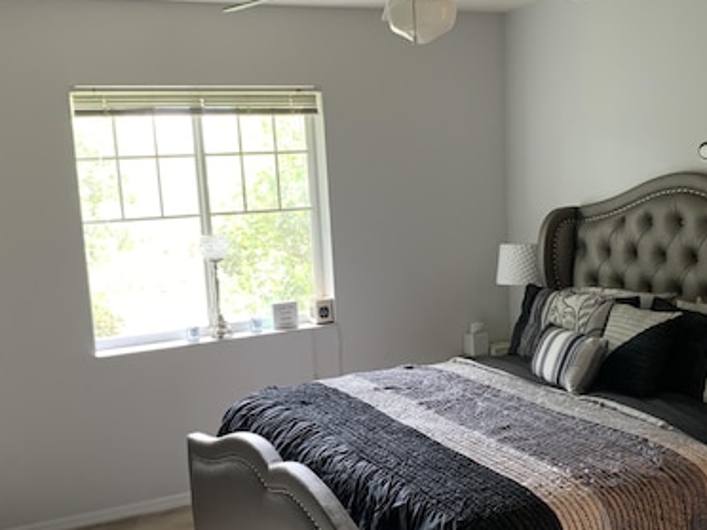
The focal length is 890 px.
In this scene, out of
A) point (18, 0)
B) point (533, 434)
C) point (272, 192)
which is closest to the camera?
point (533, 434)

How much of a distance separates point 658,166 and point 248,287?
2068 mm

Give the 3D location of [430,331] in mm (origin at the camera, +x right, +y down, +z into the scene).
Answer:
(427, 369, 4869)

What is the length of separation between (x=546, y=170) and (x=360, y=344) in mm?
1358

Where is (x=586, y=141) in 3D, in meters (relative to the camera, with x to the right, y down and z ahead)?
(1.16, -0.61, 4.42)

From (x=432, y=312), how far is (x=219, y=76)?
5.49ft

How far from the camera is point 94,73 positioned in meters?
4.02

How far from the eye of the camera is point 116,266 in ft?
14.0

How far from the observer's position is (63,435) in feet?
13.2

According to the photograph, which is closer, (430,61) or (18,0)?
(18,0)

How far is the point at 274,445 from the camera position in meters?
3.11

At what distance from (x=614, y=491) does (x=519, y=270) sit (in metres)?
2.06

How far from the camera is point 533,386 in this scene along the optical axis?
349cm

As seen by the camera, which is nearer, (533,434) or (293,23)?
(533,434)

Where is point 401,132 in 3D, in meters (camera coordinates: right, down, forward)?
(0.26, -0.69, 4.69)

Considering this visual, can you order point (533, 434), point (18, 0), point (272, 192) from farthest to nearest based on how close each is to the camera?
1. point (272, 192)
2. point (18, 0)
3. point (533, 434)

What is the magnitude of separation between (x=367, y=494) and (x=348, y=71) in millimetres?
2568

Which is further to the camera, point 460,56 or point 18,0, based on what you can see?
point 460,56

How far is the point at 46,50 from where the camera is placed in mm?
3920

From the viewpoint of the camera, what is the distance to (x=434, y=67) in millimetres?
4743

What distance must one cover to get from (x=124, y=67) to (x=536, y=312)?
2.16 m

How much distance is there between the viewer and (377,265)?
15.4ft

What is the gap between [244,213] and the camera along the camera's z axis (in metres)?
4.47
